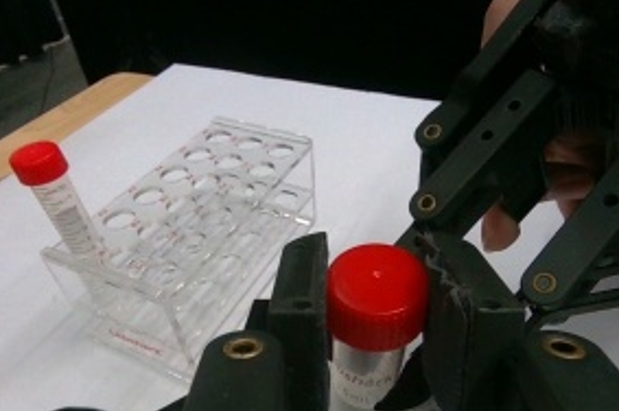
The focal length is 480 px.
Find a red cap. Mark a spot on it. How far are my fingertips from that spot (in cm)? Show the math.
Where the fingertips would meet: at (370, 290), depth ≈ 11.4 cm
Red cap: at (377, 274), depth ≈ 8.4 cm
Ahead = object depth - fingertip depth = 8.4 - 11.4 = -3.0 cm
Right of the fingertips ≈ -0.1 cm
Down from the fingertips ≈ -0.5 cm
Straight-line distance = √(ahead² + right² + down²) = √((-3.0)² + (-0.1)² + (-0.5)²) = 3.0 cm
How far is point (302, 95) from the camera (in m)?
0.52
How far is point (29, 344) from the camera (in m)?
0.29
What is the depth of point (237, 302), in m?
0.30
